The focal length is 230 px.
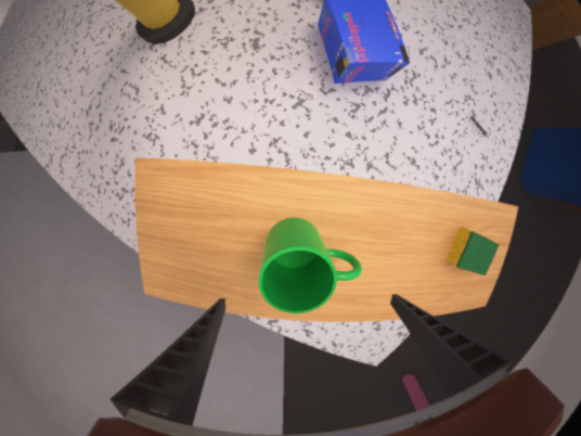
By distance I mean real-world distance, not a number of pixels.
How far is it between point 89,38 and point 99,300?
652 millimetres

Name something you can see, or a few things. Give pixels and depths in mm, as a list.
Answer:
- bolt [481, 129]: 247 mm
- mug [300, 269]: 283 mm
- sponge [472, 252]: 266 mm
- box [361, 38]: 166 mm

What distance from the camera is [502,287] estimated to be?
122.0cm

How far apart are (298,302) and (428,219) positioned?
0.709 feet

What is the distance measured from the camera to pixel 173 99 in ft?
0.77

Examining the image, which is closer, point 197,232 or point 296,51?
point 296,51

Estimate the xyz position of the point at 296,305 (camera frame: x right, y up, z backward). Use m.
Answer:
(0.007, -0.085, -0.212)

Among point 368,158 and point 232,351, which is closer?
point 368,158

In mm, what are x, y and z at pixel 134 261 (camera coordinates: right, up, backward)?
(-573, -174, -697)

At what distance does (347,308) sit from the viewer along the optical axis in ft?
1.04

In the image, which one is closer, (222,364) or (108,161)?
(108,161)

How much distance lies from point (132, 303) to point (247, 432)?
19.61 inches

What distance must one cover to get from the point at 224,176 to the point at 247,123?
69 millimetres

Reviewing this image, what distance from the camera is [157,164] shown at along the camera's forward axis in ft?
0.83

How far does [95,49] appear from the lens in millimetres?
196

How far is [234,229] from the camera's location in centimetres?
27.9

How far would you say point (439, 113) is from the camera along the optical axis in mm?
248

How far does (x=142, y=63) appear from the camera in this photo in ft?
0.71
